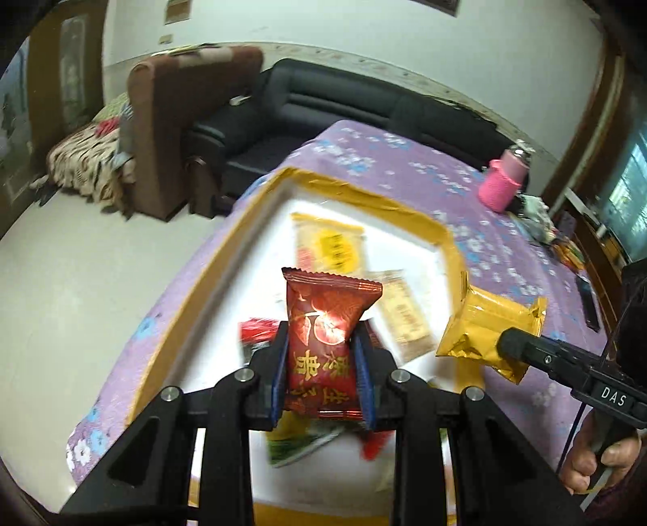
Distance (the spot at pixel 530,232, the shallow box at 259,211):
23.7in
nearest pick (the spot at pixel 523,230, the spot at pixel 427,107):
The spot at pixel 523,230
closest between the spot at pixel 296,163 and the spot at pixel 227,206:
The spot at pixel 296,163
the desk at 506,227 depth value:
17.0in
